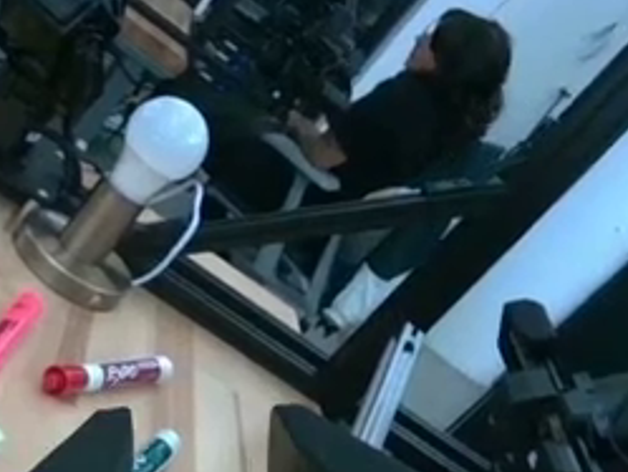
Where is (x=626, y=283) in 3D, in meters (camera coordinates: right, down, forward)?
(1.085, 0.182, 3.206)

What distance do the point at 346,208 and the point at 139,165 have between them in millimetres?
184

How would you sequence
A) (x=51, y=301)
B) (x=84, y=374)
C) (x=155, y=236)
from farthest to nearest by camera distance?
(x=155, y=236) → (x=51, y=301) → (x=84, y=374)

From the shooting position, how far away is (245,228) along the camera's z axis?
0.673 m

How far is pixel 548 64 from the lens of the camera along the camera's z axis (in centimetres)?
398.0

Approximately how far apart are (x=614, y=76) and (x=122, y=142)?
36.7 centimetres

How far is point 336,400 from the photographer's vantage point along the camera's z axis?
731mm

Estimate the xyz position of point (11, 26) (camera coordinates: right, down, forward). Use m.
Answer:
(-0.220, -0.154, 0.578)

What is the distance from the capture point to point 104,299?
1.906ft

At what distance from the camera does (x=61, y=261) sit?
0.564 metres

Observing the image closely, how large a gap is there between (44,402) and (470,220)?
0.383m

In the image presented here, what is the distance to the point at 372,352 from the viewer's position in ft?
2.371

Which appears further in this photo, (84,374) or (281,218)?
(281,218)

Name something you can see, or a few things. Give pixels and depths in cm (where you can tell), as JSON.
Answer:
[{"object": "person", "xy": [430, 97]}, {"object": "small lamp", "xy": [117, 195], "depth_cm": 57.2}]

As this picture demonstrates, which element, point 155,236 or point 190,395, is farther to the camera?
point 155,236

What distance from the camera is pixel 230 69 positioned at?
2488 millimetres

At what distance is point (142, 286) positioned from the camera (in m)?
0.669

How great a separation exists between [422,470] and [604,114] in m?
0.340
